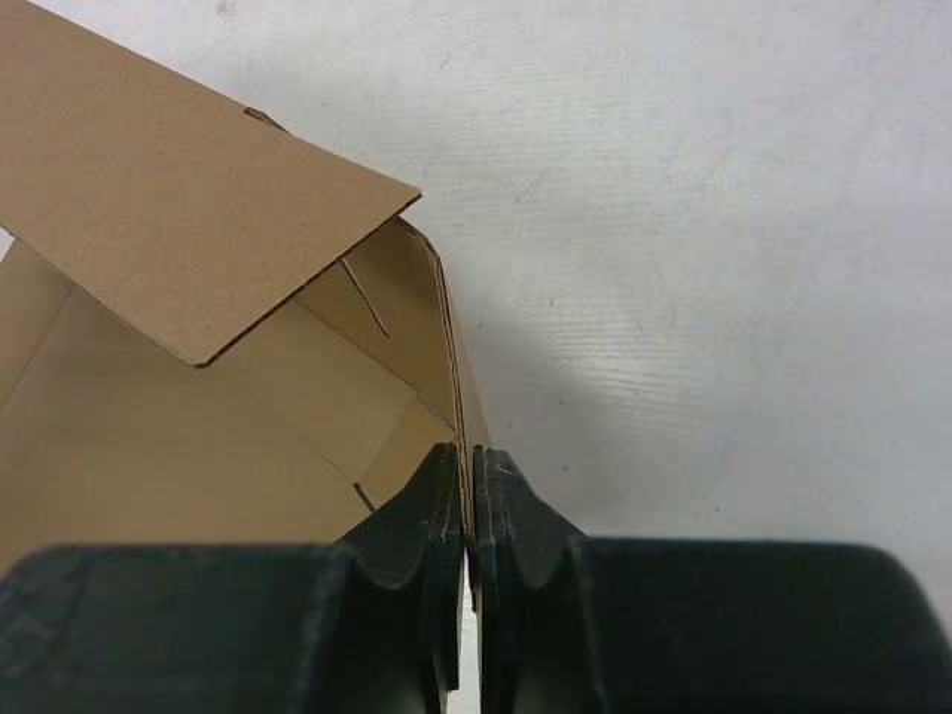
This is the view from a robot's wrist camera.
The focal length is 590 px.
The remaining forward travel before the fingers are even with the plain brown cardboard paper box at column 183, row 223 is 9 millimetres.
The sideways correction needed to align the end effector with the plain brown cardboard paper box at column 183, row 223 is 52 millimetres left.
